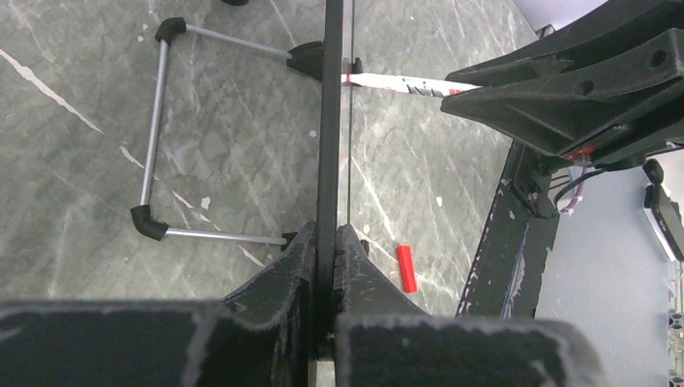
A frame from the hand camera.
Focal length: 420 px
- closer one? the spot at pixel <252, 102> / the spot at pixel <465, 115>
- The spot at pixel <465, 115>, it seems.
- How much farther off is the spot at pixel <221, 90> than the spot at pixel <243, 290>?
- by 21.9 centimetres
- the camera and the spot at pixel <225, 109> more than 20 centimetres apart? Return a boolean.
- true
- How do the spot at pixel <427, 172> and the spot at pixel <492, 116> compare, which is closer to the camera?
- Looks like the spot at pixel <492, 116>.
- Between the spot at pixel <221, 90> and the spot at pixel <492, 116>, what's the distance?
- They're about 19.2 centimetres apart.
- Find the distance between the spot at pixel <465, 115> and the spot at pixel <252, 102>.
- About 16.2 centimetres, straight-line.
